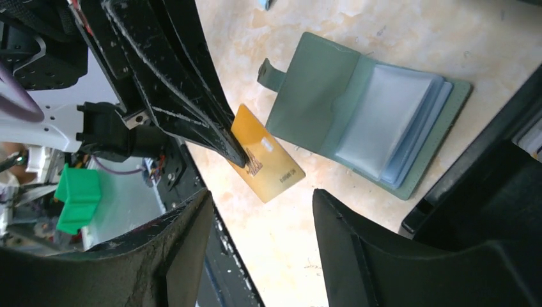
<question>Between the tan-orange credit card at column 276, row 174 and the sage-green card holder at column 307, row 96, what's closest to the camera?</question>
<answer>That's the tan-orange credit card.</answer>
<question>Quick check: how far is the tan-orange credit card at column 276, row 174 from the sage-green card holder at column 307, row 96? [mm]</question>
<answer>It comes to 124 mm.</answer>
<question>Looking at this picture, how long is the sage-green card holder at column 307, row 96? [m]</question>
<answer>I'd put the sage-green card holder at column 307, row 96 at 0.149 m.</answer>
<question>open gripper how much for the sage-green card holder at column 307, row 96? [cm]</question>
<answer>Around 10.2 cm across.</answer>
